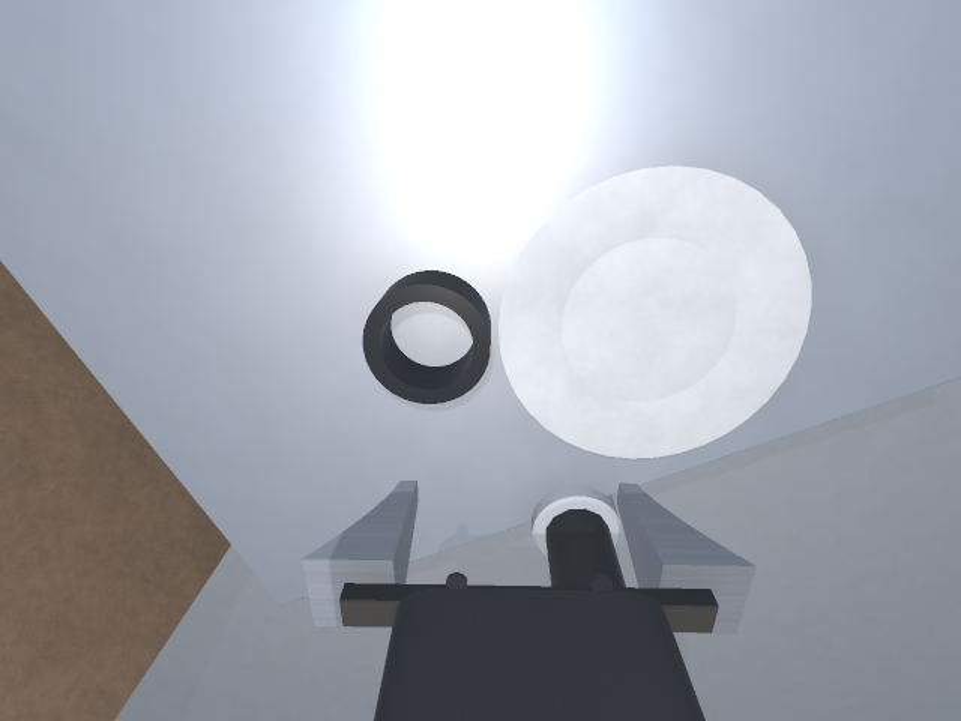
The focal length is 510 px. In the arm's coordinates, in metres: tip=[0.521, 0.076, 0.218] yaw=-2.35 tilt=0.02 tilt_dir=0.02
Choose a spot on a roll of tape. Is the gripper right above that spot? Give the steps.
Roll of tape: at (418, 374)
Going straight down, the gripper lands at: (505, 278)
Gap right in the image ≈ -0.074 m
Gap up in the image ≈ -0.082 m
Image right, in the arm's axes = (cos(yaw), sin(yaw)) = (cos(-2.35), sin(-2.35)) = (-0.703, -0.711)
Image up, in the arm's axes = (-sin(yaw), cos(yaw)) = (0.711, -0.703)
Move = gap right × image right + gap up × image up = -0.074 × (-0.703, -0.711) + (-0.082) × (0.711, -0.703) = (-0.006, 0.110) m
New position = tip + move = (0.521, 0.076) + (-0.006, 0.110) = (0.515, 0.186) m
Distance to move = √((-0.006)² + 0.110²) = 0.110 m
Lined up (within 0.02 m)? 0.110 ≥ 0.02, so no
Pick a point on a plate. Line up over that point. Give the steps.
Plate: at (655, 311)
Going straight down, the gripper lands at: (505, 278)
Gap right in the image ≈ 0.131 m
Gap up in the image ≈ -0.026 m
Image right, in the arm's axes = (cos(yaw), sin(yaw)) = (cos(-2.35), sin(-2.35)) = (-0.703, -0.711)
Image up, in the arm's axes = (-sin(yaw), cos(yaw)) = (0.711, -0.703)
Move = gap right × image right + gap up × image up = 0.131 × (-0.703, -0.711) + (-0.026) × (0.711, -0.703) = (-0.111, -0.075) m
New position = tip + move = (0.521, 0.076) + (-0.111, -0.075) = (0.410, 0.001) m
Distance to move = √((-0.111)² + (-0.075)²) = 0.134 m
Lined up before the move (within 0.02 m)? 0.134 ≥ 0.02, so no
